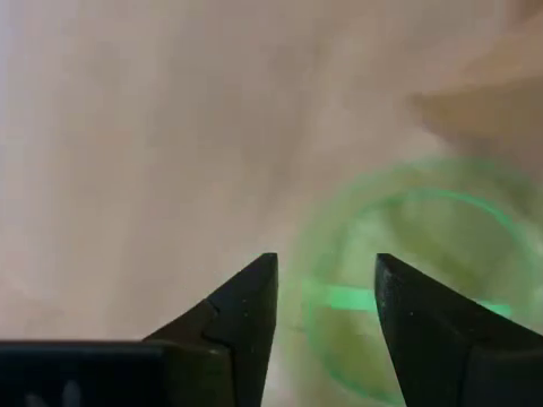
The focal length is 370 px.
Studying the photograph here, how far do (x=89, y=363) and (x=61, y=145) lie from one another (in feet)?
0.531

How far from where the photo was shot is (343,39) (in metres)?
0.158

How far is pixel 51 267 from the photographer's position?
0.184 m

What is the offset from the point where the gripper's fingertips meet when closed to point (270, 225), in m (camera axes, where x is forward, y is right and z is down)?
(0.069, -0.018, -0.009)

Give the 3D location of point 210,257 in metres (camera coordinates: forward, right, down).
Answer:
(0.181, -0.029, 0.026)

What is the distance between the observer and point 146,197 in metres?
0.176

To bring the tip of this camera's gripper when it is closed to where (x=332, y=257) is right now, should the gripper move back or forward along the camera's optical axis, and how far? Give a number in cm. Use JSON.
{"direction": "forward", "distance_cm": 7.1}

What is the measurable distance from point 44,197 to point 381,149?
158 millimetres

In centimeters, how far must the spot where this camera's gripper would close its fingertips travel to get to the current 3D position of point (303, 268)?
7.3

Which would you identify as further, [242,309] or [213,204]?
[213,204]

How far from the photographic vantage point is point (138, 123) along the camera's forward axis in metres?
0.168

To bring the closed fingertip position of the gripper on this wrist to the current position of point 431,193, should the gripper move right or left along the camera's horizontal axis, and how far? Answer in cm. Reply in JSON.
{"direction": "right", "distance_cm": 5.9}

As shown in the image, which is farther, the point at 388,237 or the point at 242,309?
the point at 388,237

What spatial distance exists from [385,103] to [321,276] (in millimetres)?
88

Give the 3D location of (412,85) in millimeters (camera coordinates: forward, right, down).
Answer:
(161, 64, -54)

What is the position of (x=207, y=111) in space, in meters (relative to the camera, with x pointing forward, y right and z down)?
(0.166, -0.028, -0.041)

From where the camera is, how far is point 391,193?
0.172 m

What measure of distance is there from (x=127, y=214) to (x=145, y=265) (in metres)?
0.026

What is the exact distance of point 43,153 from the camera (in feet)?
0.563

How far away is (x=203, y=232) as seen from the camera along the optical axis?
179 mm

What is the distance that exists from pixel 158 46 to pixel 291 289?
0.127 metres

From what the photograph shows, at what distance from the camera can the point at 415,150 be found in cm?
16.8

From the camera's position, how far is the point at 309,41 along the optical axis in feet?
0.519

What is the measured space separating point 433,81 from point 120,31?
0.139 metres
